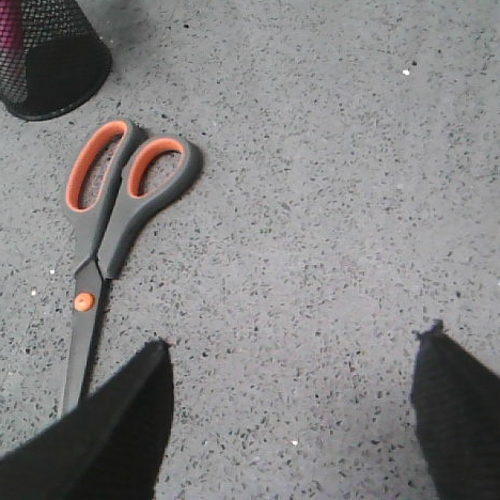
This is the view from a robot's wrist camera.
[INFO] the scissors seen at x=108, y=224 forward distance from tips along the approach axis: 17.8 centimetres.
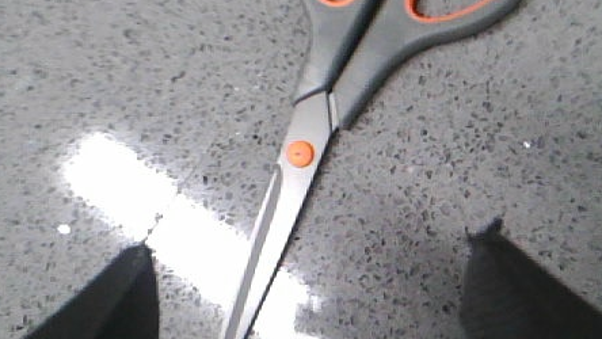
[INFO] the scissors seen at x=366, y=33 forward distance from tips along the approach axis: 13.6 centimetres.
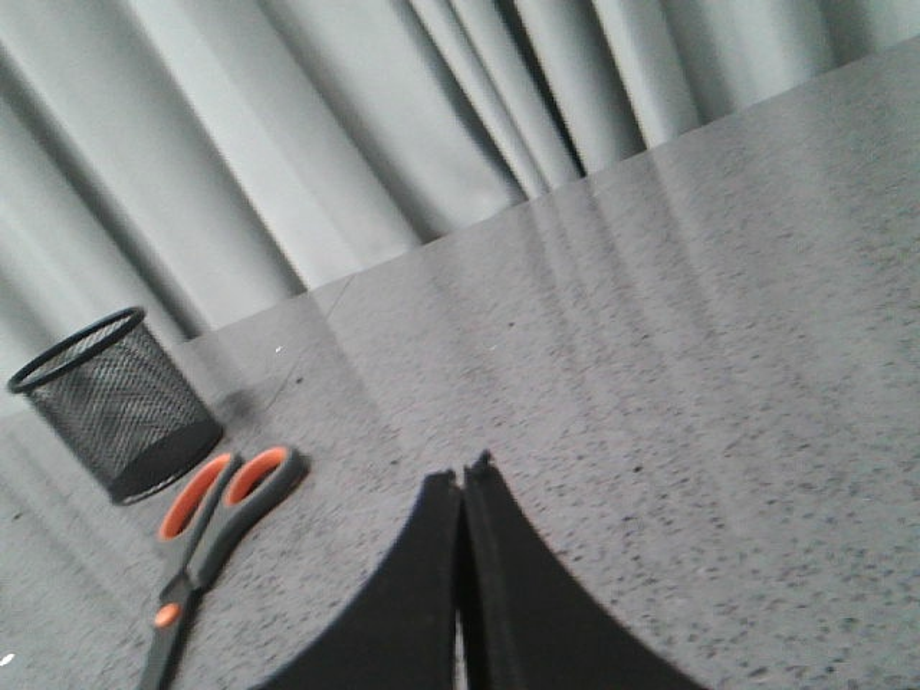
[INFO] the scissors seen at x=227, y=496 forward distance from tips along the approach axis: 21.4 centimetres.
